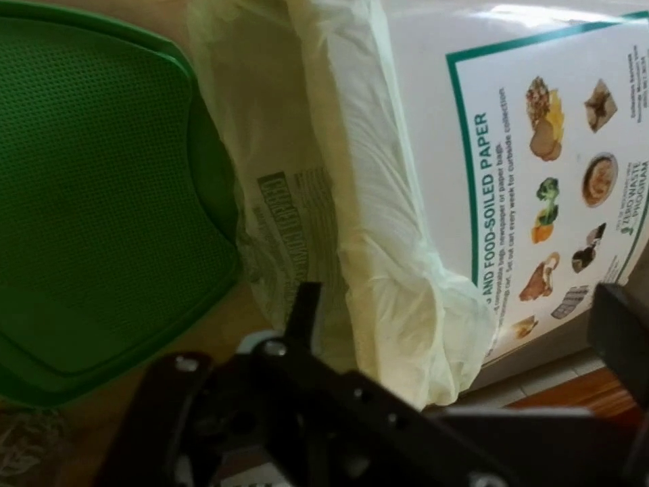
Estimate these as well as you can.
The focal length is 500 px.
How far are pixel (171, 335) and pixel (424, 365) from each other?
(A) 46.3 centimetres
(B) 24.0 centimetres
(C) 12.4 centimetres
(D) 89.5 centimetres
B
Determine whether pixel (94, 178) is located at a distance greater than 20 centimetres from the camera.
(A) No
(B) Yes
B
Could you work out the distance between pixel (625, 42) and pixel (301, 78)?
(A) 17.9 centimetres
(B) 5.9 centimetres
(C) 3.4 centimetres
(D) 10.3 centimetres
A
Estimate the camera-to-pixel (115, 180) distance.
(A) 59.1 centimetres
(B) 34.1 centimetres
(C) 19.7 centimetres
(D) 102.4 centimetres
B
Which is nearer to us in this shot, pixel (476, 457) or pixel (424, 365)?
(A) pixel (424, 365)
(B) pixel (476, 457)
B
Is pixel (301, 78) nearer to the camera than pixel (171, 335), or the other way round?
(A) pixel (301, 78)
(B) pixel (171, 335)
A
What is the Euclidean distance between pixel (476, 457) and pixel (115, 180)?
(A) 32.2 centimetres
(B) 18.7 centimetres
A
